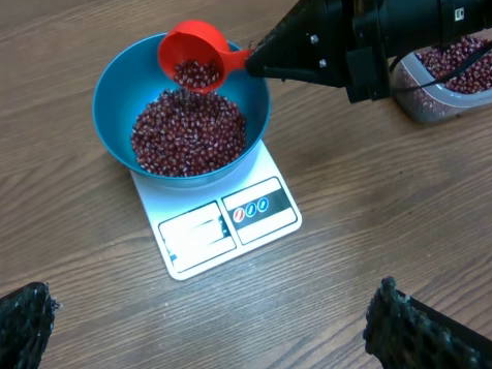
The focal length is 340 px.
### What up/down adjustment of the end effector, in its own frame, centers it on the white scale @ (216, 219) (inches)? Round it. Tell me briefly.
You'd move 5 inches down.

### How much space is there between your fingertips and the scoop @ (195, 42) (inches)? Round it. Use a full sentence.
The scoop @ (195, 42) is located 9 inches from the end effector's fingertips.

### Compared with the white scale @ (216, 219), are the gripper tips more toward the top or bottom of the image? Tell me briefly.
The gripper tips are closer to the bottom edge than the white scale @ (216, 219).

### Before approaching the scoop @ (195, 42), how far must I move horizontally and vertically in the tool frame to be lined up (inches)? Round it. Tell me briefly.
Shift 1 inch left and 2 inches up.

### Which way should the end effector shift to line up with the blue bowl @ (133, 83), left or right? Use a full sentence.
From the hand's current position, the blue bowl @ (133, 83) is to the left.

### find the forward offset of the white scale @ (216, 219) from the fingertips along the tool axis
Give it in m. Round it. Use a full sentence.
Projected onto the approach axis, the distance from the fingertips to the white scale @ (216, 219) comes to 0.23 meters.

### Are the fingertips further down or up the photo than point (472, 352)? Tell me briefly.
The fingertips are further up in the photo.

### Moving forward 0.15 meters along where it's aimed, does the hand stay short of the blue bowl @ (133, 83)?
yep

